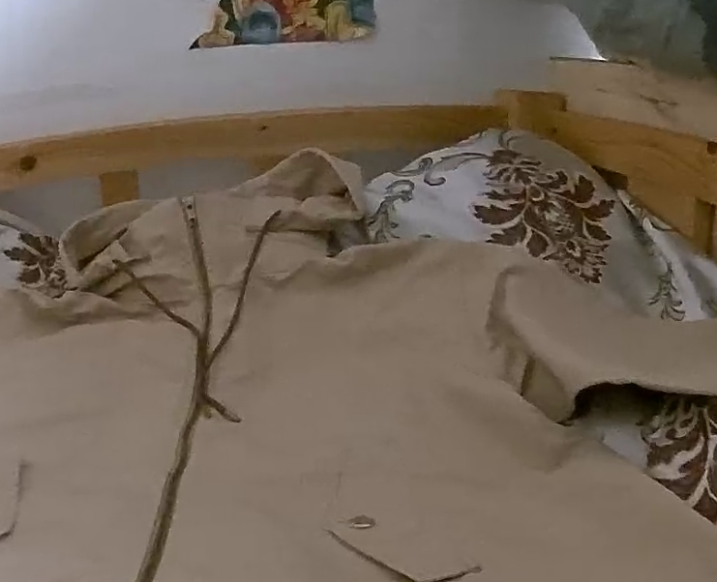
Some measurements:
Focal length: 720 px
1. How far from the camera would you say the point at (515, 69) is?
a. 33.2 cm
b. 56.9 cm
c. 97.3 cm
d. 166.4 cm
c.
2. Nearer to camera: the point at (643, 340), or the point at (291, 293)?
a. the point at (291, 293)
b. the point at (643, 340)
b.
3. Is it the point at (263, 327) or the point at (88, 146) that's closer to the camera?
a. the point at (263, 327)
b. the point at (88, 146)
a.
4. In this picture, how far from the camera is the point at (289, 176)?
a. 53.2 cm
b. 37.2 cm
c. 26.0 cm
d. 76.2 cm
d.
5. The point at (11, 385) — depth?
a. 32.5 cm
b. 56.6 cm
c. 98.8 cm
b.
